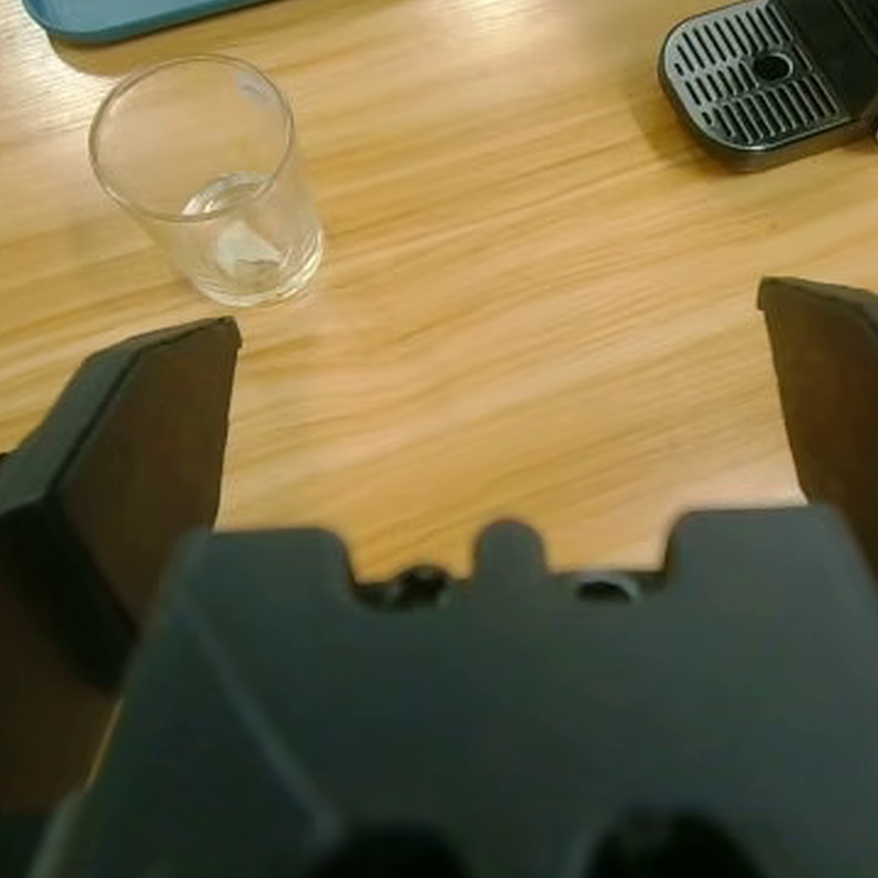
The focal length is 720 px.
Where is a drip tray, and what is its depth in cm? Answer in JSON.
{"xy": [747, 84], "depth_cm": 35.6}
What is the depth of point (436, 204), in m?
0.35
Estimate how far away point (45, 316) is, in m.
0.32
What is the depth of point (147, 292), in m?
0.33
